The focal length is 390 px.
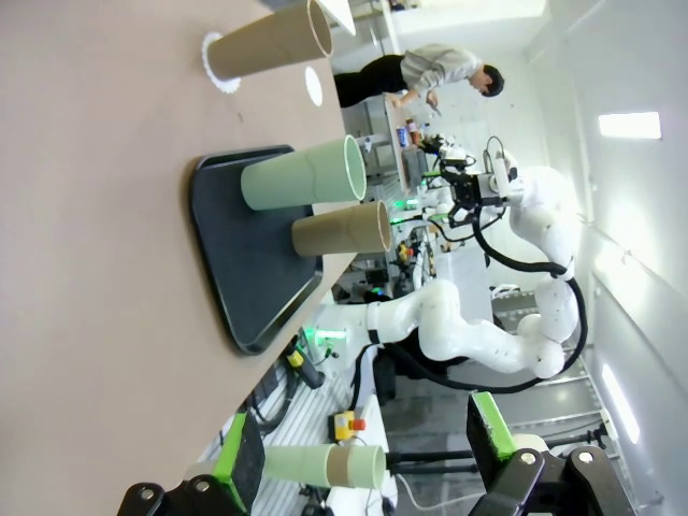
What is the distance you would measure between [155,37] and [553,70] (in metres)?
4.537

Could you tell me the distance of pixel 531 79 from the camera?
414.0cm

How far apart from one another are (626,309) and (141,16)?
12.338 feet

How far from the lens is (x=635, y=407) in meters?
2.578

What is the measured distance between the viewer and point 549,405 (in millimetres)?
3296

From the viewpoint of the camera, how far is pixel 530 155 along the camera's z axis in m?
4.419

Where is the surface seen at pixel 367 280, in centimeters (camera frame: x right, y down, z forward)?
(16.4, 10.2, 273.4)

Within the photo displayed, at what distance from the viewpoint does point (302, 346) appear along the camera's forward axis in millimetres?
958

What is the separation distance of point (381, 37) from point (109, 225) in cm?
381.8

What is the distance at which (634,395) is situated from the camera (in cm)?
263.2

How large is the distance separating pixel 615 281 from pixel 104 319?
12.634 ft

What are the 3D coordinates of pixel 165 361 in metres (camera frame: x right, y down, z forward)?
(-0.178, 0.096, 0.355)

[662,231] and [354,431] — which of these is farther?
[662,231]

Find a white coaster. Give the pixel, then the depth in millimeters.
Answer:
[230, 85], 517 millimeters

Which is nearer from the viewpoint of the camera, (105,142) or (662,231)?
(105,142)

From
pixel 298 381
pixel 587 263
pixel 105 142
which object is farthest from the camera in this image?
pixel 587 263

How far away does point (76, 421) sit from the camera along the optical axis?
0.242m

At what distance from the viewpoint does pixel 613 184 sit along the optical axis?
112.70 inches
